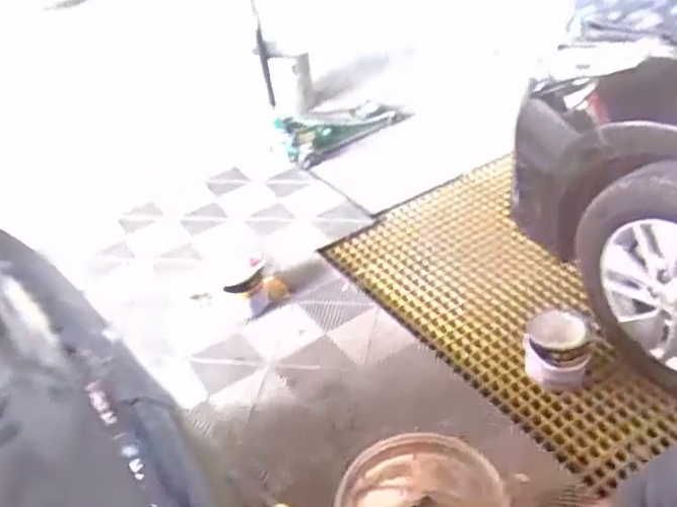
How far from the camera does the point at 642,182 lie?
1.383 metres

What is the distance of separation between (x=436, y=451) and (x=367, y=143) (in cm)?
169.6

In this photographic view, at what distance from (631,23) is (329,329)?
111.3 cm

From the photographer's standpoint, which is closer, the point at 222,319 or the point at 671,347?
the point at 671,347

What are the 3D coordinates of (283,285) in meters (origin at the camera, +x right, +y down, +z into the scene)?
(-0.163, 0.095, 1.973)

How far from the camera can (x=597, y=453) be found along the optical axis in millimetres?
1494

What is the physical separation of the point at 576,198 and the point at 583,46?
461mm

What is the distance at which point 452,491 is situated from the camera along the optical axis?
128.2 centimetres

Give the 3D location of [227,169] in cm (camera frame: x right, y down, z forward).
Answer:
(-44.1, -33.4, 264.5)

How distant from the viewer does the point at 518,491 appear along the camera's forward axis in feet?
4.725

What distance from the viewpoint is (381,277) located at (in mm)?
2053

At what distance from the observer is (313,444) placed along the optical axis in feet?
5.234

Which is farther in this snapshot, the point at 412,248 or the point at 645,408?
the point at 412,248

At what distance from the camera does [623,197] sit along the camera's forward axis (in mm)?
1420

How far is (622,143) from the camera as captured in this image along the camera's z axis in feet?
4.387

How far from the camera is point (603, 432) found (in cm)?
153.0

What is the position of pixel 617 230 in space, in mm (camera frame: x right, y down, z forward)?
(627, -51, 1491)

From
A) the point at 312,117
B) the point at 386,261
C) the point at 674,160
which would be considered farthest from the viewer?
the point at 312,117

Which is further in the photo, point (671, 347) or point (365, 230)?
point (365, 230)

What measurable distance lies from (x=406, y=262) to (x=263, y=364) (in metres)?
0.560

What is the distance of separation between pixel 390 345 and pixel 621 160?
75.8 centimetres

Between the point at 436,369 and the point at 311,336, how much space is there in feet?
1.348

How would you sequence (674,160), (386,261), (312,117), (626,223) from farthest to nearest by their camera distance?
(312,117), (386,261), (626,223), (674,160)
